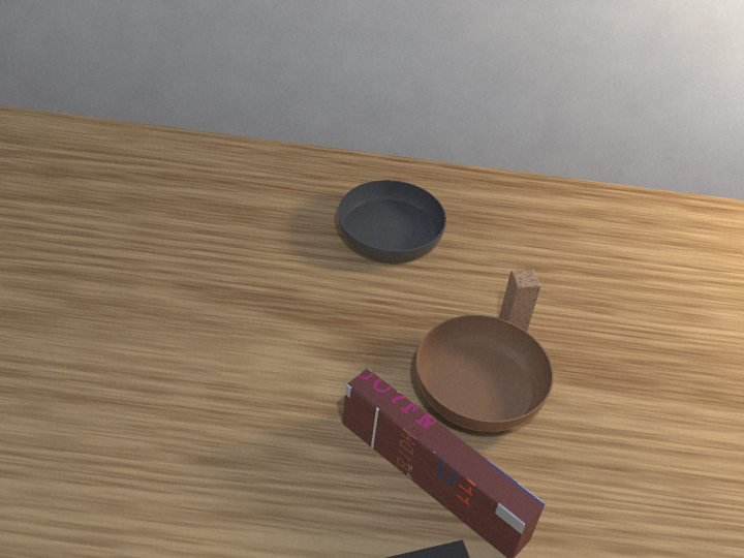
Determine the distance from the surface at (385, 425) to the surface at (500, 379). 10.9 cm
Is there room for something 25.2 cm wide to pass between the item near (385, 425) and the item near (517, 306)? no
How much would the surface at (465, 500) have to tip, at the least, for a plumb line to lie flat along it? 0°
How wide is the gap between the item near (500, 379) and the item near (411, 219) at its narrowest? 7.9 cm
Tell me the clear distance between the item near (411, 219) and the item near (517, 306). 7.9 cm
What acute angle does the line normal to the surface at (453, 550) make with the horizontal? 90°
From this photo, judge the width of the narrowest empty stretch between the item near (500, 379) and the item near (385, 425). 2.2 cm
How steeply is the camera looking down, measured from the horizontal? 45°
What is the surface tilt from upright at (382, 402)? 90°
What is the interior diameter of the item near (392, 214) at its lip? 8.4 cm
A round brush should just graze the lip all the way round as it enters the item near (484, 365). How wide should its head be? 9.0 cm
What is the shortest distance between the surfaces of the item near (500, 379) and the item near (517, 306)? 0.5 cm
